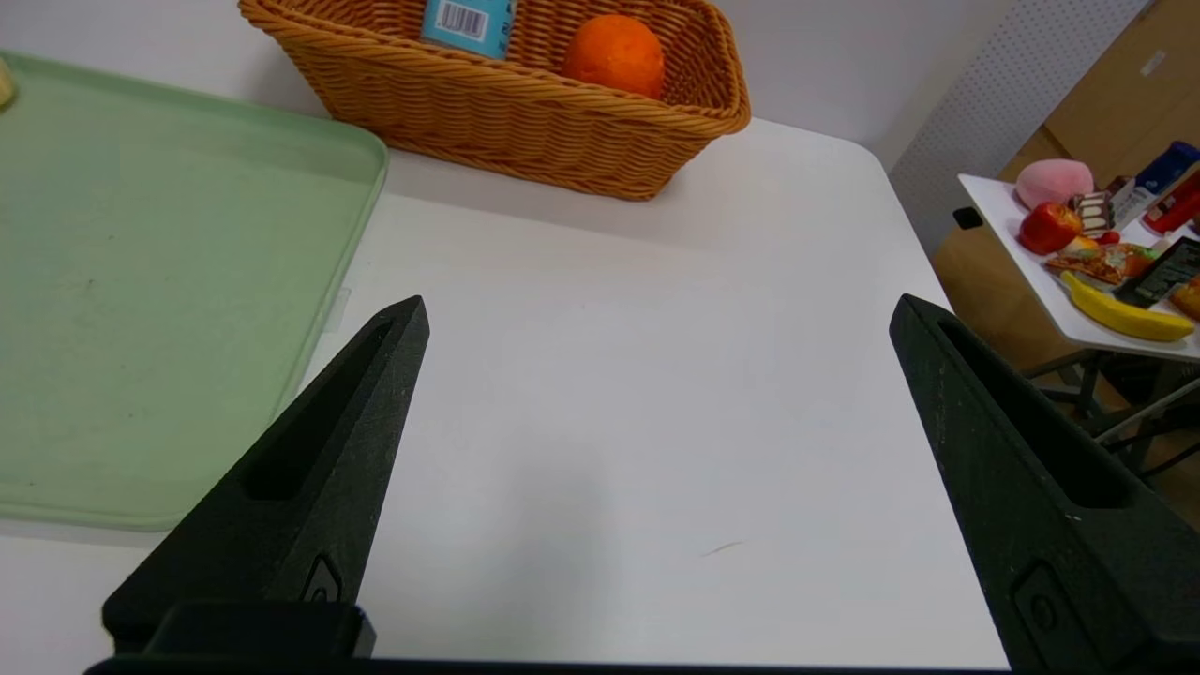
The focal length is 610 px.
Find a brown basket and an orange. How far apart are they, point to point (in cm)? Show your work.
Brown basket: at (489, 113), depth: about 36.7 cm
Orange: at (614, 50), depth: about 40.3 cm
Difference across the image: about 9.4 cm
Depth difference = 40.3 - 36.7 = 3.6 cm
Straight-line distance = sqrt(difference across the image^2 + depth difference^2) = sqrt(9.4^2 + 3.6^2) = 10.1 cm
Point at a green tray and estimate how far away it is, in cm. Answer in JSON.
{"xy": [189, 198], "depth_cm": 33.4}
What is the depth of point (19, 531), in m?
0.216
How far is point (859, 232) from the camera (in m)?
0.483
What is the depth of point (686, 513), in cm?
28.5
